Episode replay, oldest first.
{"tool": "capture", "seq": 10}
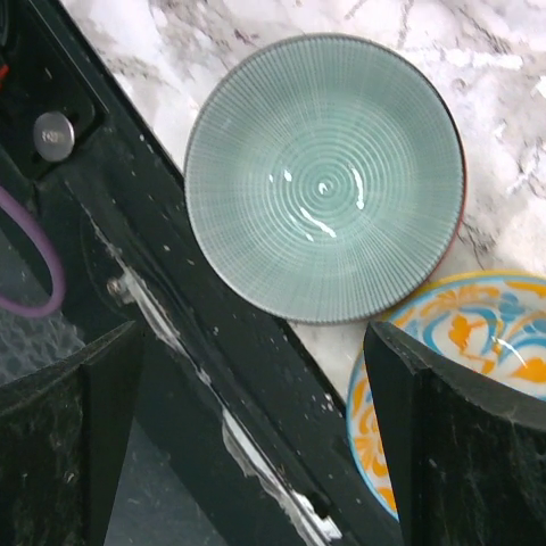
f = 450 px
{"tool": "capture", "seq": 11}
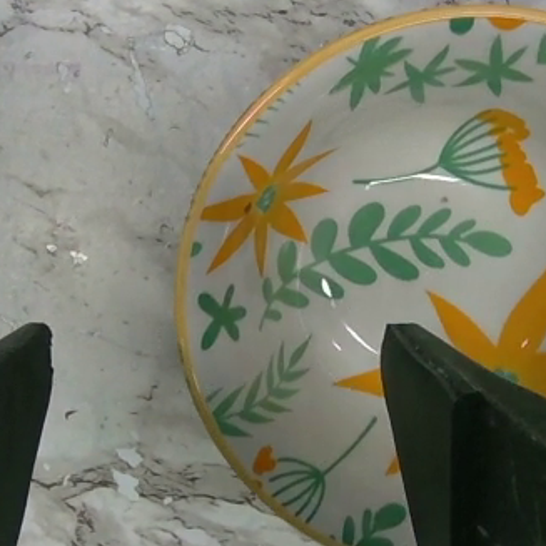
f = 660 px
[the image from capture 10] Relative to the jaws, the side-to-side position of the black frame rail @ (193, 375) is 4.5 centimeters to the left.
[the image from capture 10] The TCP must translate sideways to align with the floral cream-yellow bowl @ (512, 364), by 12.2 centimeters to the right.
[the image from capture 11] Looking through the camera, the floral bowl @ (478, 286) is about 18.5 centimeters away.
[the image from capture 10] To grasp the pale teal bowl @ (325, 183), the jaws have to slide right.
